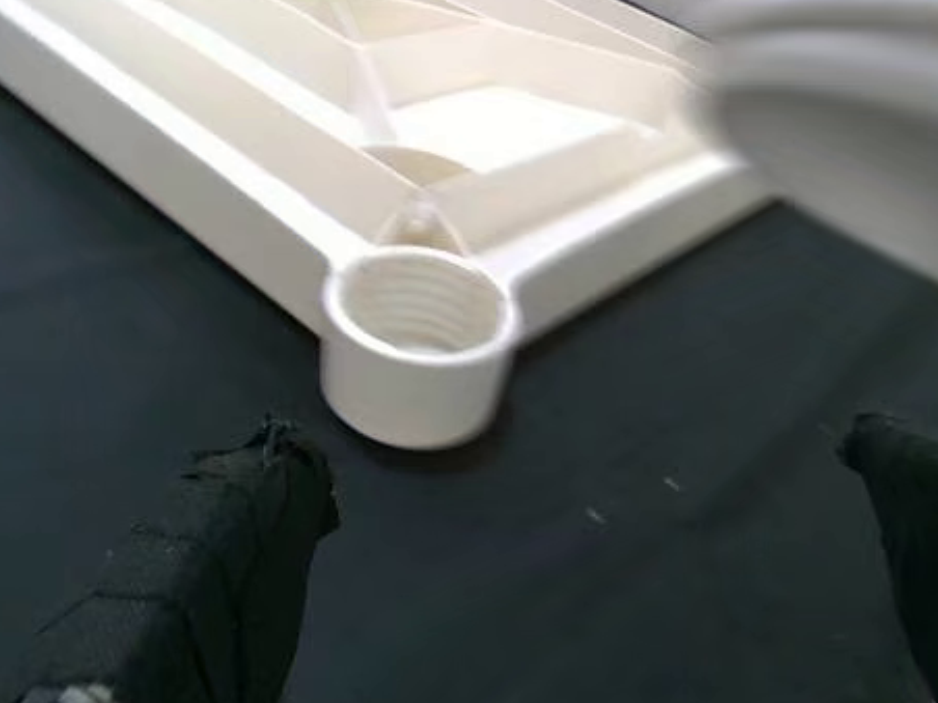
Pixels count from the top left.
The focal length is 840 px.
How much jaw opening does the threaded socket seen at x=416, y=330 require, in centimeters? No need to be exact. Best guess: 5 cm.
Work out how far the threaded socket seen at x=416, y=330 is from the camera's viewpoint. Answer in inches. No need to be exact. I'd say 10 in.
